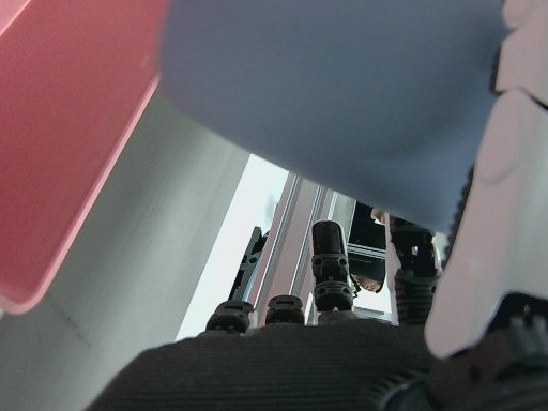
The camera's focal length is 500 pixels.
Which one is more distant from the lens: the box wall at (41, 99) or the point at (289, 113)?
box wall at (41, 99)
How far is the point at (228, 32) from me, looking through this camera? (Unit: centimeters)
13.7
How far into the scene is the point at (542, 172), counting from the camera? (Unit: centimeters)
7.6
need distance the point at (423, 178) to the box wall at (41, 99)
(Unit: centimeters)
27.9
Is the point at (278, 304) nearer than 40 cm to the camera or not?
Yes.
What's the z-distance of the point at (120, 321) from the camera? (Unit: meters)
0.606
